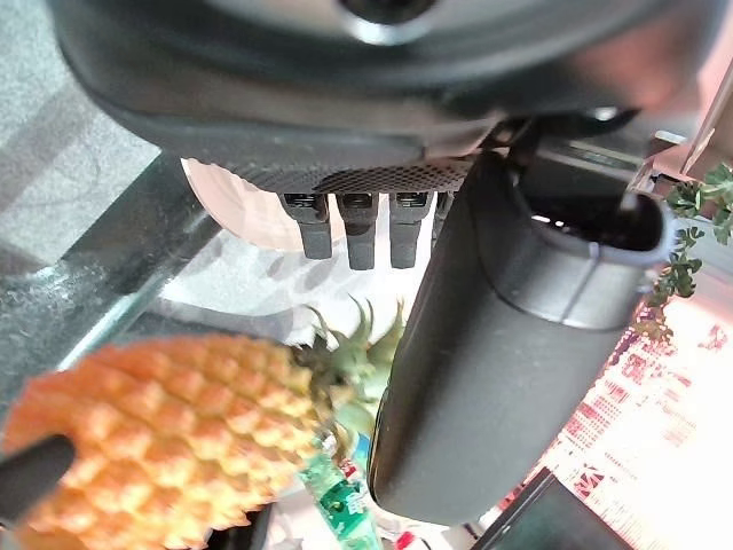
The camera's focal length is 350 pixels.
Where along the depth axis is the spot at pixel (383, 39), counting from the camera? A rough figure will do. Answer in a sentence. The camera is 40 millimeters from the spot at pixel (383, 39).
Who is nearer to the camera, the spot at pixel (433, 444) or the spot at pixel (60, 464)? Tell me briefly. Going with the spot at pixel (433, 444).
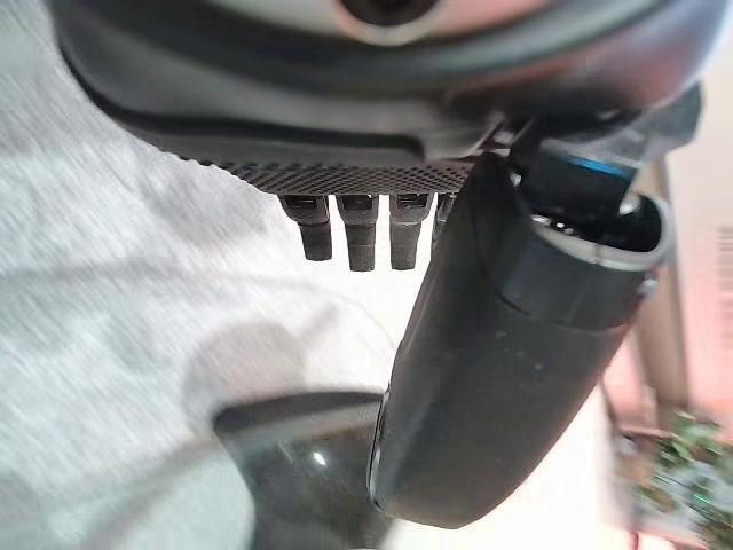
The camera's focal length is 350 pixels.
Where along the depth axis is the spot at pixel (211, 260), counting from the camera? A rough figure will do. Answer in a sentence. The camera is 528 millimeters from the spot at pixel (211, 260).
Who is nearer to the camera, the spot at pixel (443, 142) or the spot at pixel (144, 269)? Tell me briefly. Going with the spot at pixel (443, 142).
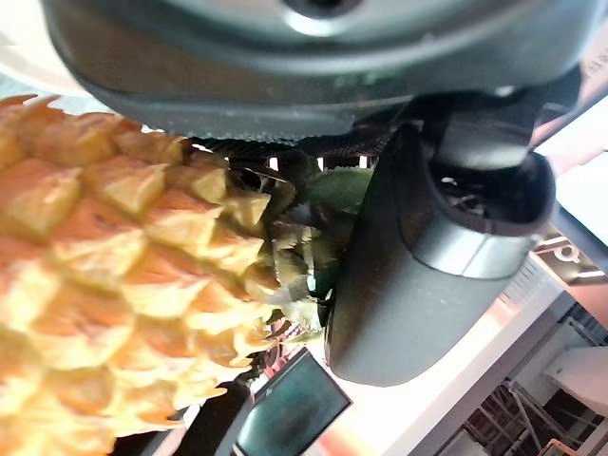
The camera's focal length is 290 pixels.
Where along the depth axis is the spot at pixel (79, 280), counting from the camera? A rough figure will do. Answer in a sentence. The camera is 83 millimeters from the spot at pixel (79, 280).
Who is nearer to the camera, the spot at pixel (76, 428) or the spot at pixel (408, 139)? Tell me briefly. Going with the spot at pixel (408, 139).
